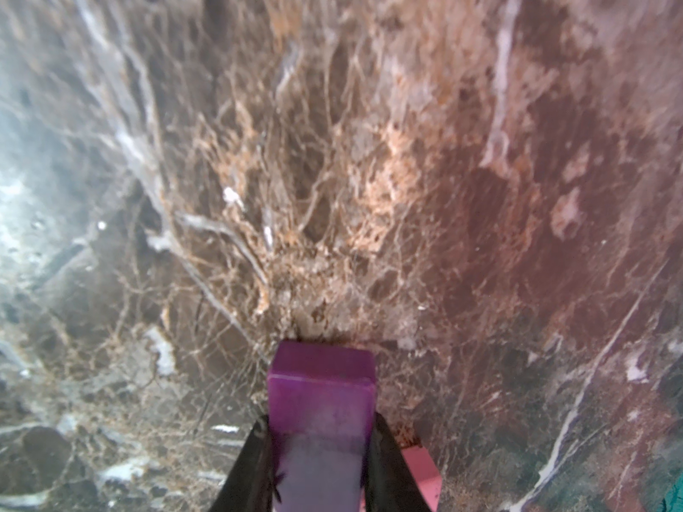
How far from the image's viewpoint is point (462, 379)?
0.390 ft

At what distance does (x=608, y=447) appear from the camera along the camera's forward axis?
0.18 m

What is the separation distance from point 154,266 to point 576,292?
146mm

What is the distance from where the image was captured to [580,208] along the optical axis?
0.337 feet

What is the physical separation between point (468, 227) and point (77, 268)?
0.11 meters

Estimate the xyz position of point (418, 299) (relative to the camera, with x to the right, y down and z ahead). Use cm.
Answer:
(2.5, 1.3, 9.7)

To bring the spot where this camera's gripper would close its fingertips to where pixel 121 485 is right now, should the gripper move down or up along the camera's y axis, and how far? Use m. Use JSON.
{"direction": "down", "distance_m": 0.020}

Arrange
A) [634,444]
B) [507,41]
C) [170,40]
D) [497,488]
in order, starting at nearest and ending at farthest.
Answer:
1. [170,40]
2. [507,41]
3. [497,488]
4. [634,444]

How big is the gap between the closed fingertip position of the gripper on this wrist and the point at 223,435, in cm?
3.2

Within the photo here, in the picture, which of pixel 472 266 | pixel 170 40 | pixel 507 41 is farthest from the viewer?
pixel 472 266

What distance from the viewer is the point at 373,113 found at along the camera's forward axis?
7.1 centimetres

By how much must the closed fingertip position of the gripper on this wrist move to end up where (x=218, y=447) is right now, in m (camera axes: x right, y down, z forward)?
(-0.035, 0.010, 0.002)

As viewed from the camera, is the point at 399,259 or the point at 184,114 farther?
the point at 399,259

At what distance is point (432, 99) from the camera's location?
74 mm

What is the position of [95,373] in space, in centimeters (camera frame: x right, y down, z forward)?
(-6.8, 3.0, 7.3)

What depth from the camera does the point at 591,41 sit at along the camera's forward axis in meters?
0.08

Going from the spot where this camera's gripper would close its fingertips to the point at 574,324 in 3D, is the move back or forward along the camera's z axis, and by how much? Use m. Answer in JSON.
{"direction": "forward", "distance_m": 0.032}

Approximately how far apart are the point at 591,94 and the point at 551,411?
0.13 meters

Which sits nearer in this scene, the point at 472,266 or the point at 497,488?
the point at 472,266

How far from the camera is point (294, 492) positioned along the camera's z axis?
6.1 cm

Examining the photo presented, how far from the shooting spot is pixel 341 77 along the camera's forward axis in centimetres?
6.6

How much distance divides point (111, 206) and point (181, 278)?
0.85 inches

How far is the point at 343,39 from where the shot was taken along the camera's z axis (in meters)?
0.06

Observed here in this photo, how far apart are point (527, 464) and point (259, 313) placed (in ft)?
0.56

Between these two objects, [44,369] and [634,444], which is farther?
[634,444]

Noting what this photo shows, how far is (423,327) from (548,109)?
0.226ft

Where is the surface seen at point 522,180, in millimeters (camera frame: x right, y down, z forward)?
(53, -21, 92)
